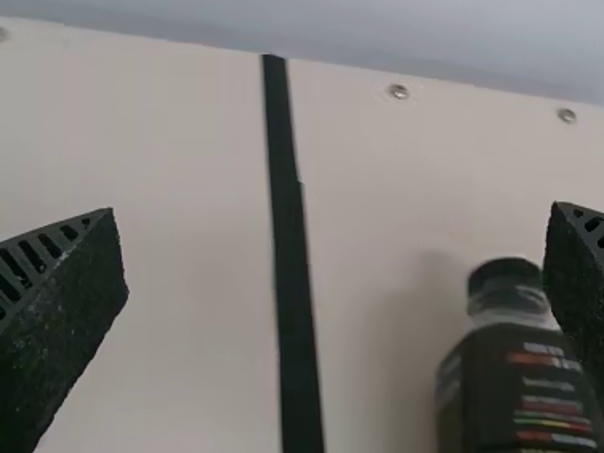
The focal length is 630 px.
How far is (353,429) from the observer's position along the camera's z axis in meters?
0.286

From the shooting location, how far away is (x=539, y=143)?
0.437m

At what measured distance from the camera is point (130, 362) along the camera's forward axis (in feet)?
0.939

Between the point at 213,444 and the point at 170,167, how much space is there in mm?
156

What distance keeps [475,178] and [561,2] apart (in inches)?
7.00

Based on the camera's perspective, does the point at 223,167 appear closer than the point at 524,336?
No

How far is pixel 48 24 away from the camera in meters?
0.409

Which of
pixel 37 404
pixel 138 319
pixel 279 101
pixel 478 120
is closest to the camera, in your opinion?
pixel 37 404

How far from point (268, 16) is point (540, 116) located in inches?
8.47

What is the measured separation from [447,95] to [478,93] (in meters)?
0.027

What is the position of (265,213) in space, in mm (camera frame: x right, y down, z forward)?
(-19, -7, 351)

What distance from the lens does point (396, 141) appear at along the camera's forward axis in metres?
0.407

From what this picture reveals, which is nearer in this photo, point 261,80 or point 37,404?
point 37,404

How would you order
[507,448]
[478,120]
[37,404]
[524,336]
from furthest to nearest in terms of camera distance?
1. [478,120]
2. [524,336]
3. [507,448]
4. [37,404]

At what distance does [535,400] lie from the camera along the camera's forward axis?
0.770 feet

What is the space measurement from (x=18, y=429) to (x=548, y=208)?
0.370 metres

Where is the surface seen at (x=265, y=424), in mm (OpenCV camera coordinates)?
(-16, 88, 280)

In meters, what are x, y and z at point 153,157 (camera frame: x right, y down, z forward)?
(-0.081, -0.038, 0.359)

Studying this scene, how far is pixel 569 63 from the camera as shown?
51.1cm

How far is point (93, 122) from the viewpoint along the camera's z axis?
0.366 m

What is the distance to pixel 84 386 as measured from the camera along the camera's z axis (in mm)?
277

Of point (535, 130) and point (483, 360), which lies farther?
point (535, 130)

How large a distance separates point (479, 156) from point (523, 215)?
0.052 meters
